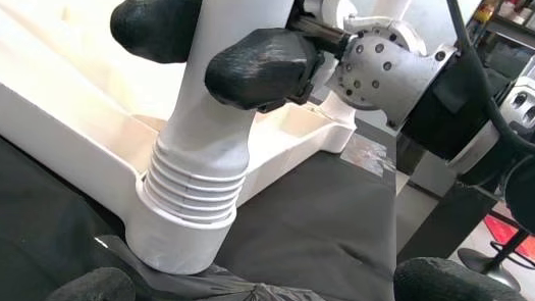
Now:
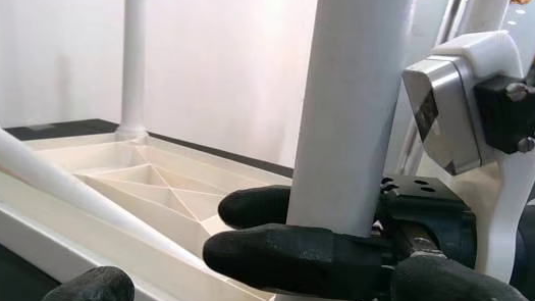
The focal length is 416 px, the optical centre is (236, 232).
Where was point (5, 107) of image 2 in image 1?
out of view
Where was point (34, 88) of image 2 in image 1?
out of view
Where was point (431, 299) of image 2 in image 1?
on the gripper
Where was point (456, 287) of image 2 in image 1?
on the gripper
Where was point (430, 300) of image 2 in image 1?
on the gripper
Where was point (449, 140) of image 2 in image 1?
out of view
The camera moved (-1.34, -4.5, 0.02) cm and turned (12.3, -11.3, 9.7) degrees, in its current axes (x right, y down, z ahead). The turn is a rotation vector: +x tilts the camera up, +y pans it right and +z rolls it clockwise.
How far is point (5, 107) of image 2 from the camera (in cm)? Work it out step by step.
Same point in image 1: out of view, so can't triangulate
Estimated depth ≈ 70.1 cm
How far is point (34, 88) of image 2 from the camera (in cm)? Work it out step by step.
Same point in image 1: out of view, so can't triangulate
Estimated depth ≈ 73.5 cm
